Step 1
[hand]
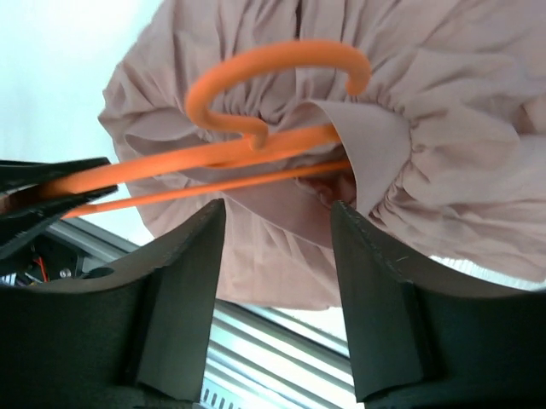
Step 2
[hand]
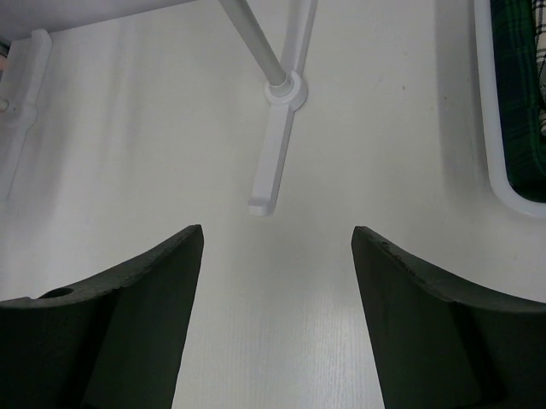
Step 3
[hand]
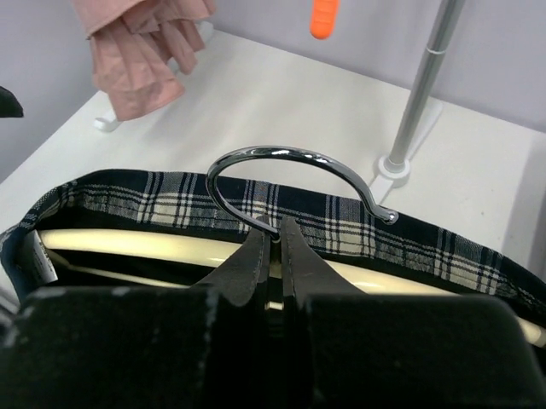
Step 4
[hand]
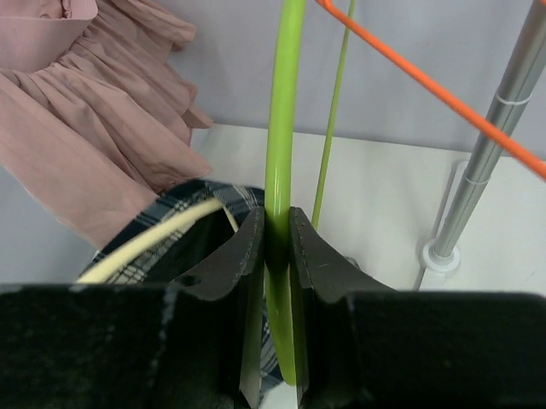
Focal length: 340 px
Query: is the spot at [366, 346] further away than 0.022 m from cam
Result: yes
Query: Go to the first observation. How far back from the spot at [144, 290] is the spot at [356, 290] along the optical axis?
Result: approx. 0.035 m
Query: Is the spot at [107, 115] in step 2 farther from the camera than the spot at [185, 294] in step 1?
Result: yes
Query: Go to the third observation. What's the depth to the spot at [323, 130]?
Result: approx. 0.671 m
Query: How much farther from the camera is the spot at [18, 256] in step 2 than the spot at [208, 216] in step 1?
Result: 0.417 m
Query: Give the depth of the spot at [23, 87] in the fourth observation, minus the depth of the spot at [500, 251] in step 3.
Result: -0.229 m
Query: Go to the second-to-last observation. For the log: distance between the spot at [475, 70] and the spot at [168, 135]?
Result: approx. 0.598 m
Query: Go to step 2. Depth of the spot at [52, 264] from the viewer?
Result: approx. 0.517 m
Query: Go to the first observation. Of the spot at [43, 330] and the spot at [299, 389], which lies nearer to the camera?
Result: the spot at [43, 330]
